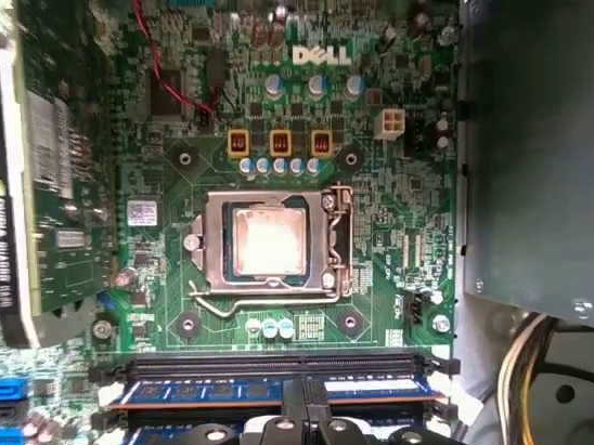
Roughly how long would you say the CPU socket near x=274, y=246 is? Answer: 7.4 cm
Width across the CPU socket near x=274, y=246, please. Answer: 5.1 cm
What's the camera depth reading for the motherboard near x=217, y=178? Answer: 19.2 cm
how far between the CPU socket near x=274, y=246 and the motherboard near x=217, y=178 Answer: 4.0 cm
